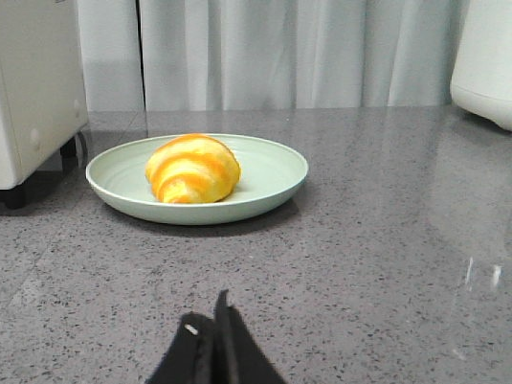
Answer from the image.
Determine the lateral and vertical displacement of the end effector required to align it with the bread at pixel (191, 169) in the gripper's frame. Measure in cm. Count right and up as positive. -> (-1.4, -2.5)
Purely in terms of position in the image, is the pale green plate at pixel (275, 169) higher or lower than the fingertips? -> higher
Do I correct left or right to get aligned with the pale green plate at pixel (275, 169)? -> right
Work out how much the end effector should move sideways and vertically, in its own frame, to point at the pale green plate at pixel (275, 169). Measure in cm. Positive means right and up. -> (6.4, -4.5)
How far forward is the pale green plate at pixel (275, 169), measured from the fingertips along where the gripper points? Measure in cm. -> 34.5
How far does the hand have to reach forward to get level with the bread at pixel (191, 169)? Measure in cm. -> 26.9
